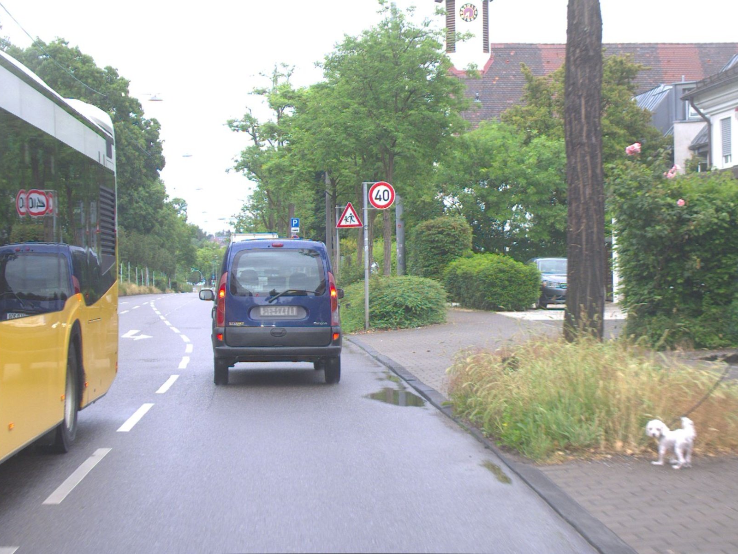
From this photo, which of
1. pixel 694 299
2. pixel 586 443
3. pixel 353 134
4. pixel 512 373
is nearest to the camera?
pixel 586 443

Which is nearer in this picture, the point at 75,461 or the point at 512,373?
the point at 75,461

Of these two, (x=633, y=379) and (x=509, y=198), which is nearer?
(x=633, y=379)

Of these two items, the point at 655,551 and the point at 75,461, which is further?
the point at 75,461

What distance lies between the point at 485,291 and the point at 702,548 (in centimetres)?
3512

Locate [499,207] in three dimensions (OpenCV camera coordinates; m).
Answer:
(4.81, -2.55, 58.52)

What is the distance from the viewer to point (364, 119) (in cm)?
3602

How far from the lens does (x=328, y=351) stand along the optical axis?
19005 mm

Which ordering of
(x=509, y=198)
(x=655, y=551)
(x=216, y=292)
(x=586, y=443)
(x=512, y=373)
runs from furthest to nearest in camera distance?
1. (x=509, y=198)
2. (x=216, y=292)
3. (x=512, y=373)
4. (x=586, y=443)
5. (x=655, y=551)

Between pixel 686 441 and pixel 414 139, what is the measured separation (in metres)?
24.7

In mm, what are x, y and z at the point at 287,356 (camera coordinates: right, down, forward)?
(-984, 947, 19001)

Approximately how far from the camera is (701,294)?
25136 mm

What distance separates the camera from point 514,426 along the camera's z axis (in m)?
12.7

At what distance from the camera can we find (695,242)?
24.8m

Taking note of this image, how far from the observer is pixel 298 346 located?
19.0 meters

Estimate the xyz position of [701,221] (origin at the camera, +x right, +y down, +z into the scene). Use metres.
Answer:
(5.21, -0.87, 24.85)

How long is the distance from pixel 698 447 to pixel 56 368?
446 cm

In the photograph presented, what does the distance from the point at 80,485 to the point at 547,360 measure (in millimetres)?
3949

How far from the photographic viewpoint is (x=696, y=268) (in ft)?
81.4

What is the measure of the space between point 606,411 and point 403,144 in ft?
95.6

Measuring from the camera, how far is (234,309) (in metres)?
19.1

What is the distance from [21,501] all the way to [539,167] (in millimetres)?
47888

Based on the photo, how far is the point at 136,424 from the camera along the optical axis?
15.1 m
